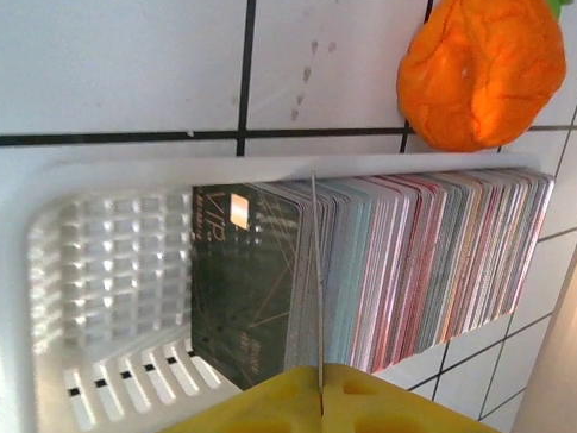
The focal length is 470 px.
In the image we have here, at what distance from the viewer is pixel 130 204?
0.560 feet

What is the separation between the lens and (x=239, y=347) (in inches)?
7.03

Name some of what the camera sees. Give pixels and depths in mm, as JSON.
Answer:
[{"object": "basket", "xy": [107, 273], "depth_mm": 175}]

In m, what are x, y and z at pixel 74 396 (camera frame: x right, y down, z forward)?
(-0.084, 0.071, 0.186)

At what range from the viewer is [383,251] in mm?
176

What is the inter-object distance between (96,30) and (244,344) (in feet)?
0.383

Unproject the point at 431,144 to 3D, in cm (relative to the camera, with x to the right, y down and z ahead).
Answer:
(6.8, -3.4, 22.1)

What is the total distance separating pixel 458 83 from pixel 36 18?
164 millimetres

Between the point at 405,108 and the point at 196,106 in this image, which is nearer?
the point at 196,106

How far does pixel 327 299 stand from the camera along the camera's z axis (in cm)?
16.5

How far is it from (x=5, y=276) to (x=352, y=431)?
0.309 ft

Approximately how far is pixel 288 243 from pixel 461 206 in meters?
0.090

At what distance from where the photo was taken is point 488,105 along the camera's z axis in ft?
0.629

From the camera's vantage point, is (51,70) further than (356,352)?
No

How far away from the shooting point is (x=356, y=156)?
17.3cm

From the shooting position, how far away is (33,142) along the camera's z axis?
14.7cm

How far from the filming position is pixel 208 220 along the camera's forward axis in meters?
0.174

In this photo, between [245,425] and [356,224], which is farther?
[356,224]
